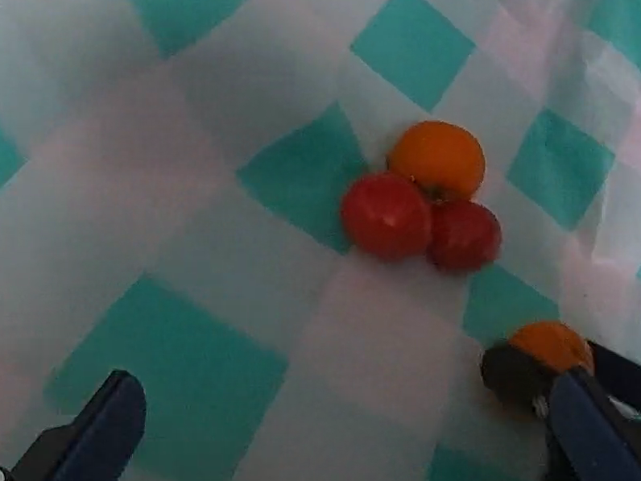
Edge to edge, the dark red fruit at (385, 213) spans 38 mm.
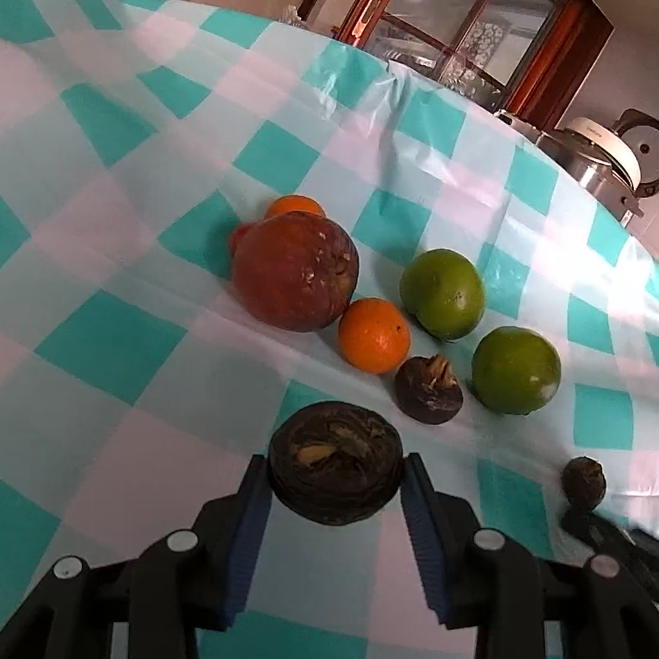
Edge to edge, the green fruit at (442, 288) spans 64 mm.
